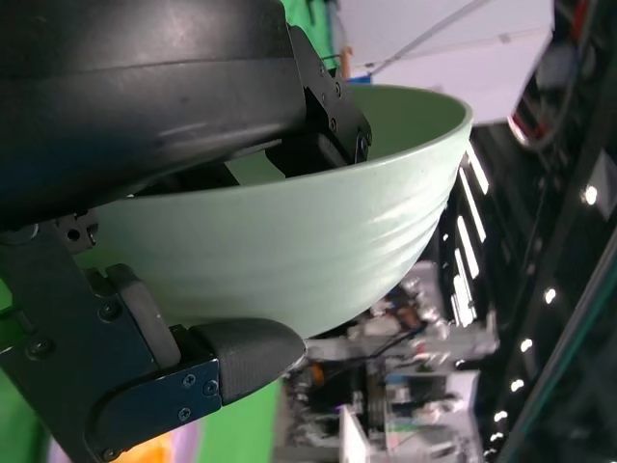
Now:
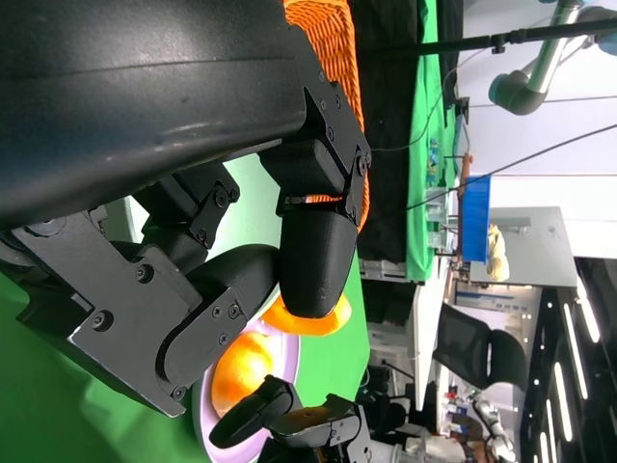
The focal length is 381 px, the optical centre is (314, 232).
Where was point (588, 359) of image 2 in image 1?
[482, 210]
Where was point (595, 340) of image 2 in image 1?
[486, 192]
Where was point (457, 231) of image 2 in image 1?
hidden
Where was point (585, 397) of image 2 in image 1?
[484, 242]
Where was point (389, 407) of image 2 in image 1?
hidden
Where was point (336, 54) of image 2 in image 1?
out of view
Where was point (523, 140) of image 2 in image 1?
[398, 19]
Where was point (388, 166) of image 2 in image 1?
hidden
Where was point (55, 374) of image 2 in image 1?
out of view
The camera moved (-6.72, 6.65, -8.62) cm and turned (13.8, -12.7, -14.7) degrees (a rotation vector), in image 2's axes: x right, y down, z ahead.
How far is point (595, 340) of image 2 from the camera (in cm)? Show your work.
Same point in image 1: (486, 192)
Lens distortion: small
With the camera's turn undone = (486, 192) rotated by (-13.8, 12.7, 14.7) degrees = (598, 349)
Shift in y = 349 − 340 = 9 px, too small to triangulate
Estimated depth ≈ 454.2 cm
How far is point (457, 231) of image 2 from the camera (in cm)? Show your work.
Same point in image 1: hidden, so can't triangulate
Estimated depth ≈ 115.3 cm
